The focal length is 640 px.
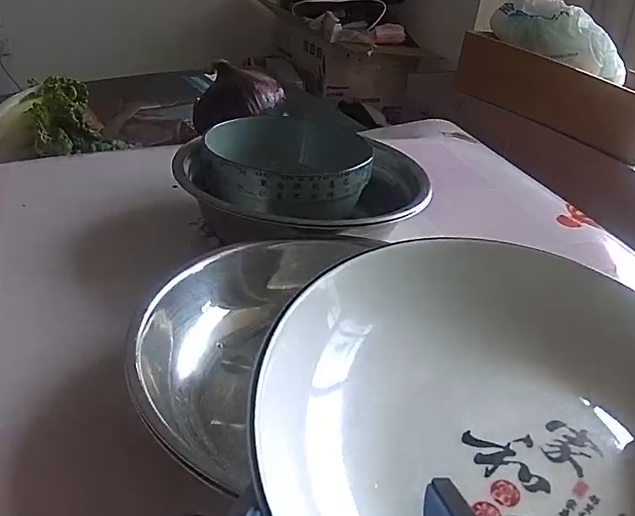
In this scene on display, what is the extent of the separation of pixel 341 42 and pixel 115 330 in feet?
4.810

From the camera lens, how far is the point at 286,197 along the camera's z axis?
37.7 centimetres

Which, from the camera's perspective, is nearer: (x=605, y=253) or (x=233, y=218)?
(x=233, y=218)

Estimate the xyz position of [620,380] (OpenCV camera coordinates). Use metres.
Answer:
(0.107, 0.041, 0.202)

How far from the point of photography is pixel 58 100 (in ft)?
1.908

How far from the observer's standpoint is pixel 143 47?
5.919ft

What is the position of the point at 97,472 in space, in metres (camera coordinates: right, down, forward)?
(-0.092, 0.086, 0.240)

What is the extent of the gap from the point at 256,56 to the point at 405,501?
186.3cm

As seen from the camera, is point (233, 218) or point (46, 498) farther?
point (233, 218)

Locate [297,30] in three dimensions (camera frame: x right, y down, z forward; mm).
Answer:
(-65, -678, 1797)

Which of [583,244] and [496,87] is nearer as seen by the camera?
[583,244]

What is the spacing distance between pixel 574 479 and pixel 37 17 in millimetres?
1870

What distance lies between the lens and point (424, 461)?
174 millimetres

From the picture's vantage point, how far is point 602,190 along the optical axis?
3.252 ft

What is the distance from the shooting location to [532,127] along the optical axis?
1063 mm

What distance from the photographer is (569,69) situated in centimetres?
98.9

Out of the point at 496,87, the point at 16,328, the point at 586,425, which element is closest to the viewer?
the point at 586,425

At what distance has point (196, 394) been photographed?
0.274 meters

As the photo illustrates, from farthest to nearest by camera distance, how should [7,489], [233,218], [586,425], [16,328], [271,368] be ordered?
[233,218] > [16,328] > [7,489] > [586,425] > [271,368]

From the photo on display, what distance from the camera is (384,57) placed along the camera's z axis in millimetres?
1669

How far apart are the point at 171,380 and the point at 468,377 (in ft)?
0.422

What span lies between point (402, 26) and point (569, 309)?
1.711 meters

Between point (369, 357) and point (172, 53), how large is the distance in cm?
184.7
